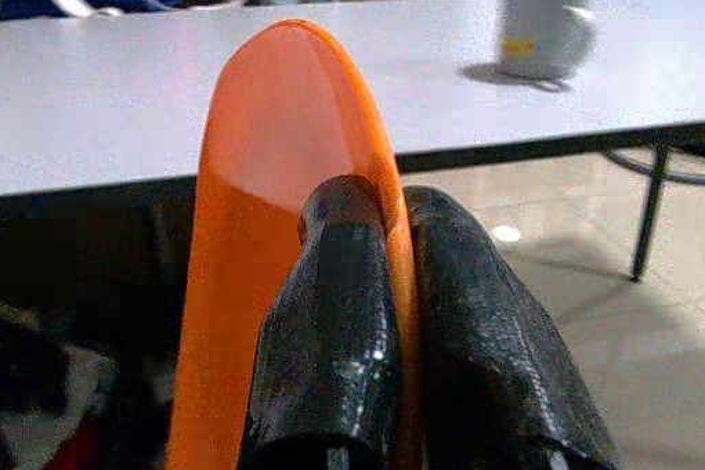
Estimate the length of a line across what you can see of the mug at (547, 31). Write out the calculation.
Physical size ≈ 8.3 cm
Endpoints: (501, 31), (595, 31)
Size in pixels = 595 − 501 = 94 px
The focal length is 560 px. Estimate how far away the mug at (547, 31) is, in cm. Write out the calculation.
Distance from the camera = focal length × physical size / size in pixels = 560 × 8.3 / 94 = 49.4 cm
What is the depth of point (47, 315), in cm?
92.5
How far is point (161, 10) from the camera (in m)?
1.097
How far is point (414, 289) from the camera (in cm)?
7.0
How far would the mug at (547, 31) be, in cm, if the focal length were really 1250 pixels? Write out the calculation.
Distance from the camera = focal length × physical size / size in pixels = 1250 × 8.3 / 94 = 110.4 cm
